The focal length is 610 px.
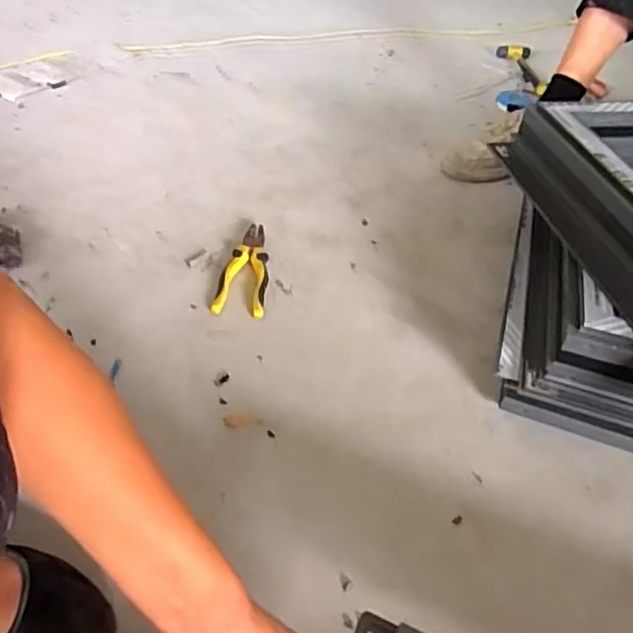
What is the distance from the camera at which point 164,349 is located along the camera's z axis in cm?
76.2

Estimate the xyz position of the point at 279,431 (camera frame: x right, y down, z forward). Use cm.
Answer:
(-4.2, 12.6, 68.8)

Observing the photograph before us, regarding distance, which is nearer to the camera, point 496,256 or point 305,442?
point 305,442

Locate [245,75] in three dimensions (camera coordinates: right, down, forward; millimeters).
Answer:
(-163, -555, 1359)

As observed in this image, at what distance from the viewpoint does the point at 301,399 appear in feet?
2.346

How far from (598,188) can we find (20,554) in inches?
27.10

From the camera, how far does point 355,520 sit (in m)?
0.626

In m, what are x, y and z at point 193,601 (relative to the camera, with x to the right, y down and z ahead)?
(-0.076, 0.173, 0.380)

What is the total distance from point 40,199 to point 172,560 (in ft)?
2.481

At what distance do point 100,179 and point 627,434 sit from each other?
0.846m

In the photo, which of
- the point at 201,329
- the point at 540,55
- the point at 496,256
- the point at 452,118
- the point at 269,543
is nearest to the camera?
the point at 269,543

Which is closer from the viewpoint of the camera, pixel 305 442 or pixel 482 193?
pixel 305 442

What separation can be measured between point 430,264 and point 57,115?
782 mm

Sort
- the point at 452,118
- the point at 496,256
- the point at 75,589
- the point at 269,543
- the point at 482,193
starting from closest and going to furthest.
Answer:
the point at 75,589
the point at 269,543
the point at 496,256
the point at 482,193
the point at 452,118

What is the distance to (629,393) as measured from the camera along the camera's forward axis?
0.640 meters

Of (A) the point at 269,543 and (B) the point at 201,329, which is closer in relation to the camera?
(A) the point at 269,543

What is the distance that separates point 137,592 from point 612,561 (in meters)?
0.457

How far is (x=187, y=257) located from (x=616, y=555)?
2.008 ft

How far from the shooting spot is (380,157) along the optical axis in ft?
3.779

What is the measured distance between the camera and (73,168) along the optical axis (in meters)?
1.019

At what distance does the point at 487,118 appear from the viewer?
1.288m

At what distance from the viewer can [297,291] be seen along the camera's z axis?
0.857m

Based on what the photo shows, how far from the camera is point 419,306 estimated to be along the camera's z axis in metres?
0.881
